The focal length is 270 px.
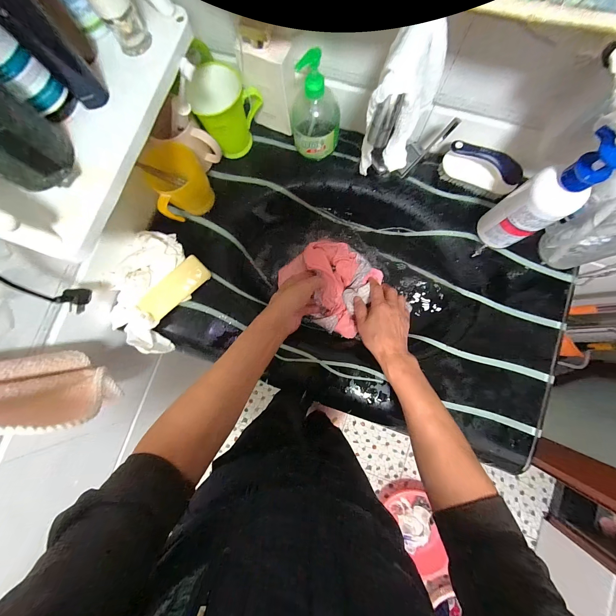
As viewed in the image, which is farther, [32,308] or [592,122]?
[32,308]

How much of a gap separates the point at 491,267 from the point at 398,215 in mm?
196

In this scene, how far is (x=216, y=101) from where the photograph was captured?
1.540ft

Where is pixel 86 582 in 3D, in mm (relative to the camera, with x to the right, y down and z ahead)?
(-176, 219, 212)

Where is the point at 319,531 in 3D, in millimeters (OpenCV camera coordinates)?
(17, 325, 386)

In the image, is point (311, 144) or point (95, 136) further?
point (311, 144)

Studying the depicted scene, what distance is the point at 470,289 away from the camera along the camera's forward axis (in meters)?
0.502

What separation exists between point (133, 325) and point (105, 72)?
356mm

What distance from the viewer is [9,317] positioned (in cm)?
34.8

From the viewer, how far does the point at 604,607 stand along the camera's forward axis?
84.9 centimetres

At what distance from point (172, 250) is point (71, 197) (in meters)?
0.204

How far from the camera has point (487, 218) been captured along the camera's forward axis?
468mm

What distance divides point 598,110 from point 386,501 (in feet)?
4.386

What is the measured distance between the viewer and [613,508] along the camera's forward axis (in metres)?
0.476

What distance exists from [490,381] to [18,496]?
80.5cm

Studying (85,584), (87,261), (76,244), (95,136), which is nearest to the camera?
(85,584)

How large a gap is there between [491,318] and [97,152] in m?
0.635

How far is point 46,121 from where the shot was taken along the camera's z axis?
0.278m

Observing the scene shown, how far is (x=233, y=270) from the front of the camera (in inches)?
20.84

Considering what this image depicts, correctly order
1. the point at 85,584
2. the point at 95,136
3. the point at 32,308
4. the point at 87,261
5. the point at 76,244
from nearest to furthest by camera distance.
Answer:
the point at 85,584, the point at 76,244, the point at 95,136, the point at 32,308, the point at 87,261

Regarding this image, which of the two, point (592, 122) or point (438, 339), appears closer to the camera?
point (592, 122)

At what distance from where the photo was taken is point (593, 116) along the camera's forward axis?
0.294m

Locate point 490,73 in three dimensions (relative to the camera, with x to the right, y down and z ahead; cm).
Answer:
(25.1, -32.3, 36.6)
